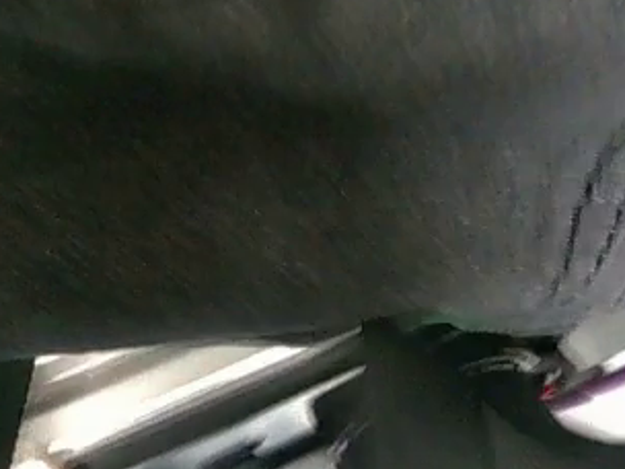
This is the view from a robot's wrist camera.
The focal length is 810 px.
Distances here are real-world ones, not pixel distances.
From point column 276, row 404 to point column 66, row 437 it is 5.7 cm.
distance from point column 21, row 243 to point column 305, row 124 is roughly 3.3 cm
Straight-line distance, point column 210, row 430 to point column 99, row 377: 4.6 cm.
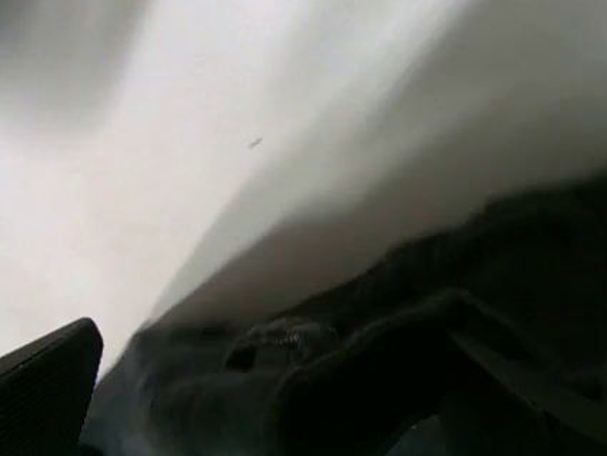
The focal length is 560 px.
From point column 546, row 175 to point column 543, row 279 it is 3.5 cm.
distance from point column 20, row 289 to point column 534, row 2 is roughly 40.7 cm
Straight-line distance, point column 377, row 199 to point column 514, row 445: 13.8 cm.
